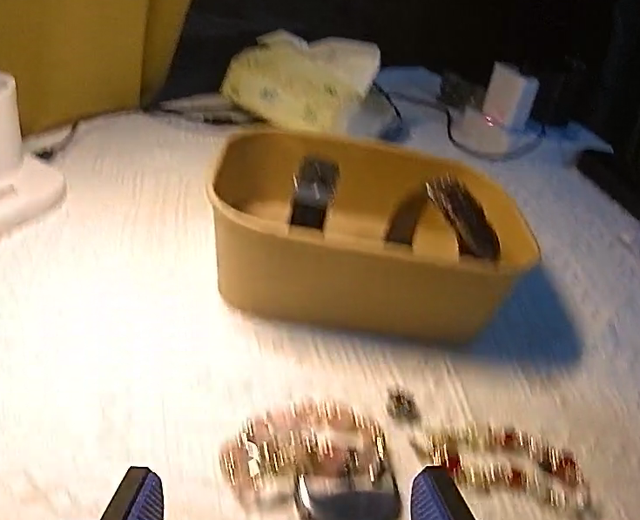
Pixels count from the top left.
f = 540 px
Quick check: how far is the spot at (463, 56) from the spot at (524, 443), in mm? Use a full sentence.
The real-world distance between the spot at (463, 56) and the spot at (524, 443) is approximately 796mm.
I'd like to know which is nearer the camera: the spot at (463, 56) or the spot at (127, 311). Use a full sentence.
Of the spot at (463, 56) and the spot at (127, 311), nearest the camera position is the spot at (127, 311).
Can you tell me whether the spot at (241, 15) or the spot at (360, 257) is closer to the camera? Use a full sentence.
Of the two, the spot at (241, 15) and the spot at (360, 257), the one nearest the camera is the spot at (360, 257).
